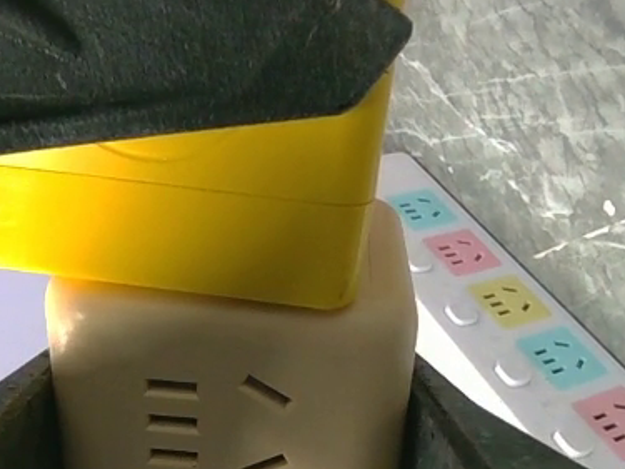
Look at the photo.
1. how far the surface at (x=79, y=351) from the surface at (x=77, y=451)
~2.0 centimeters.
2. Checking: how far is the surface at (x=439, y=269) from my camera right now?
~39.6 centimeters.
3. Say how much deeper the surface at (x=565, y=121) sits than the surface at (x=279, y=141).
~27.2 centimeters.
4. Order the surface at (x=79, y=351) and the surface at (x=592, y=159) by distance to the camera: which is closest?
The surface at (x=79, y=351).
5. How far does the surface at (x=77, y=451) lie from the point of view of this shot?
~11.2 centimeters.
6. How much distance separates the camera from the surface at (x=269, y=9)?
~7.7 centimeters.
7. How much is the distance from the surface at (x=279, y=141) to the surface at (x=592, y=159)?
~29.6 centimeters.
